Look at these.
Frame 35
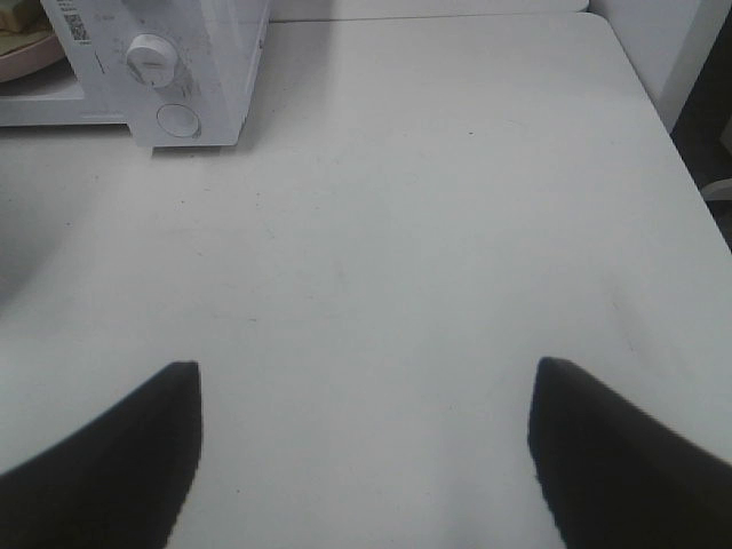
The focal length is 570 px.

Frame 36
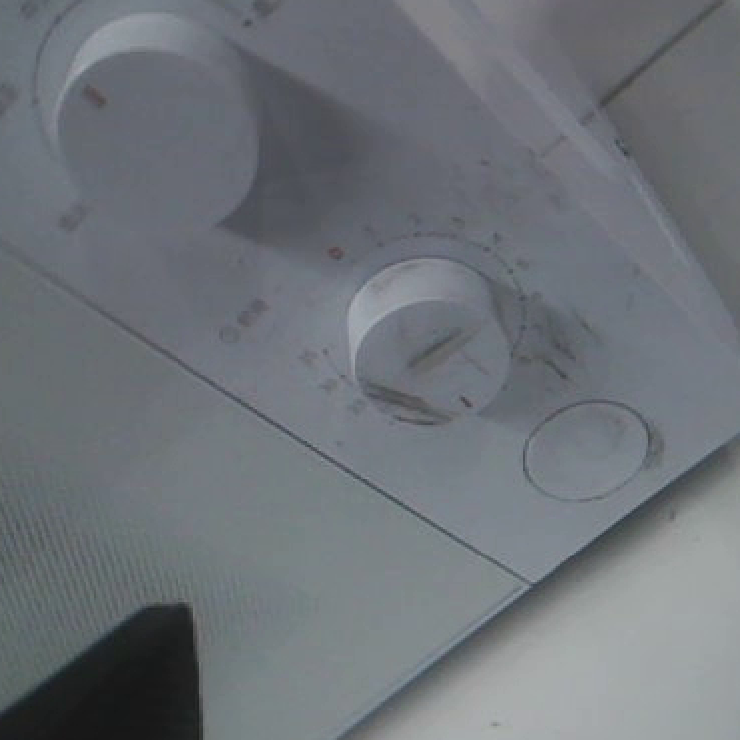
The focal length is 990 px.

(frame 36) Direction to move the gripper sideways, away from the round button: left.
